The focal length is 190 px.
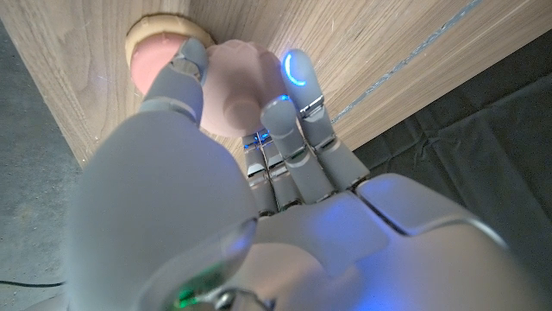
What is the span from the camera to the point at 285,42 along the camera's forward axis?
0.234 metres

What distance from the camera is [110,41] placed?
18.5cm

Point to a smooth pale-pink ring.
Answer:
[241, 86]

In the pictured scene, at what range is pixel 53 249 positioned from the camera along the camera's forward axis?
721mm

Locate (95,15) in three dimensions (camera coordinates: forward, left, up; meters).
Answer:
(0.164, 0.152, 0.114)

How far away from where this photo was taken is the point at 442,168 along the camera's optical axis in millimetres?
496

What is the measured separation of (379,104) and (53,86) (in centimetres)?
53.6

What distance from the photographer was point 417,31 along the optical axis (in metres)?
0.272

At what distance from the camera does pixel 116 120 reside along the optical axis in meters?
0.273

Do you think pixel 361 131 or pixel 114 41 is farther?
pixel 361 131

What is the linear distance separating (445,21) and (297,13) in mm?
229

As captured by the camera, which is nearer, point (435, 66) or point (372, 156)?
point (435, 66)

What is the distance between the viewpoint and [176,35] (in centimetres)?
17.7

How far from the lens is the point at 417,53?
316mm

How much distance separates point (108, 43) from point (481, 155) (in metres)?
0.691

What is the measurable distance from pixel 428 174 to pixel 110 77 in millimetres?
691

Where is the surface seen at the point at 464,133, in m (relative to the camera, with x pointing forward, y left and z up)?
(0.459, -0.460, 0.059)
